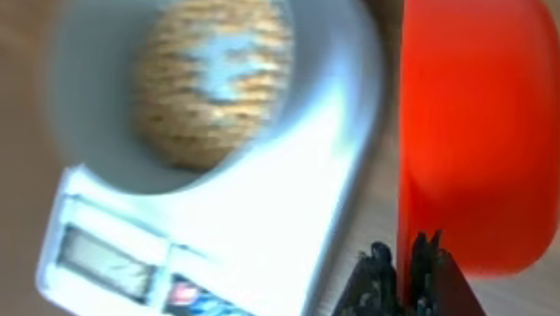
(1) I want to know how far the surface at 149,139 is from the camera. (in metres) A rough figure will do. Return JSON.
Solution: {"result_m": 0.32}
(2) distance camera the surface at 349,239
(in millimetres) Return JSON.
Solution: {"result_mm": 322}
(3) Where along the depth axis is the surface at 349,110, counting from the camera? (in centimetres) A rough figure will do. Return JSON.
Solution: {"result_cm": 29}
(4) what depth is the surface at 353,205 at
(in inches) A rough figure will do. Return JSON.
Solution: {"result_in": 13}
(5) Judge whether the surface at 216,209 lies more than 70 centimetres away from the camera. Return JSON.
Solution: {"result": false}
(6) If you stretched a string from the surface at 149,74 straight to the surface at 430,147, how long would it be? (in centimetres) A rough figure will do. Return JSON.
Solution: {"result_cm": 24}
